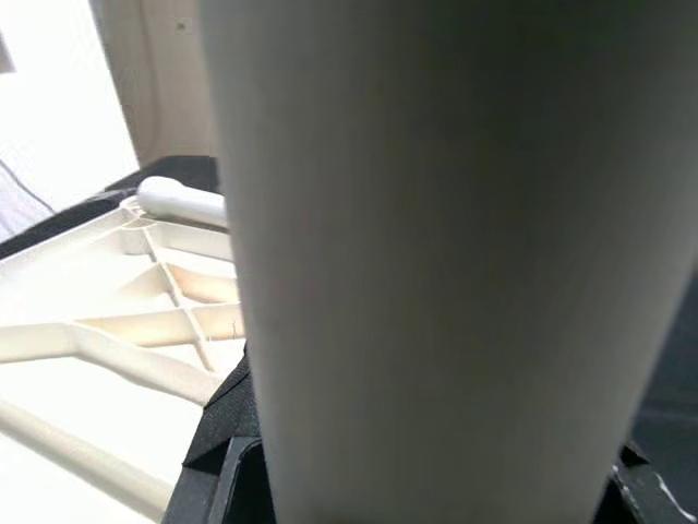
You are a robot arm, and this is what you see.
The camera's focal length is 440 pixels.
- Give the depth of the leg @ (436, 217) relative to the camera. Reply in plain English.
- Somewhere near 4.0 cm.
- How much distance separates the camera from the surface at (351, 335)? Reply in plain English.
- Roughly 4.8 cm.
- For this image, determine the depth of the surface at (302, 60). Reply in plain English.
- Close to 3.8 cm.
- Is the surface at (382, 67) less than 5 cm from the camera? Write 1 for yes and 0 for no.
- 1
